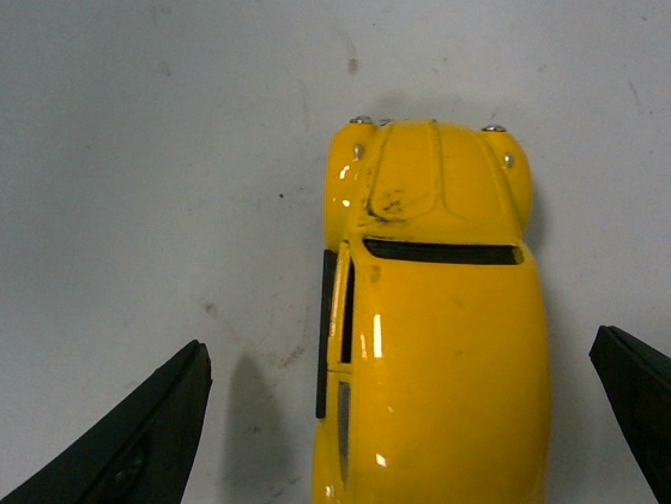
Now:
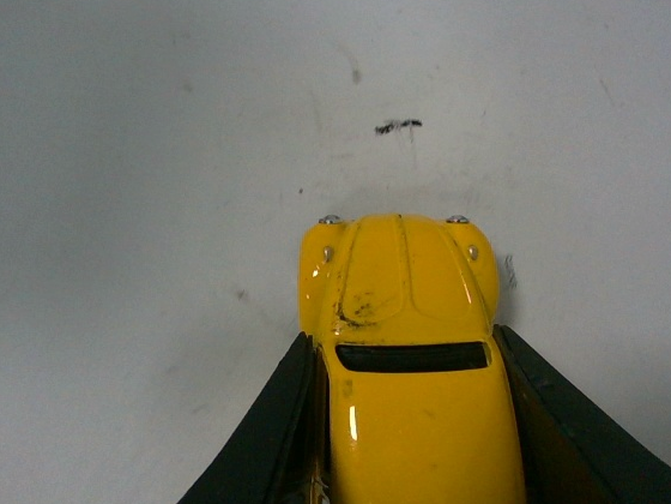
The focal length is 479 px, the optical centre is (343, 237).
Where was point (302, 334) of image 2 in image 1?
on the gripper
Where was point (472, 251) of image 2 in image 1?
moved
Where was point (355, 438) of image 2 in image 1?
moved
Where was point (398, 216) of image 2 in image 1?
moved
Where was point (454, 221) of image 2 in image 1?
moved
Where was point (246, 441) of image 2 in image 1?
on the gripper
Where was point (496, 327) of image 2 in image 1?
on the gripper
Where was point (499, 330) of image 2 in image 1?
on the gripper
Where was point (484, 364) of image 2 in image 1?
on the gripper
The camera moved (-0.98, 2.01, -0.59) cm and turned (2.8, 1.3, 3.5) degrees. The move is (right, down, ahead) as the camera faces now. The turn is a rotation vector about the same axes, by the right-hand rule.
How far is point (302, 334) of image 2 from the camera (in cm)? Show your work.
Same point in image 1: it moves with the camera, so can't triangulate
Depth ≈ 9.4 cm
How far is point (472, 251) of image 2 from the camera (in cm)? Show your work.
Same point in image 1: it moved, so can't triangulate
Depth ≈ 10.6 cm
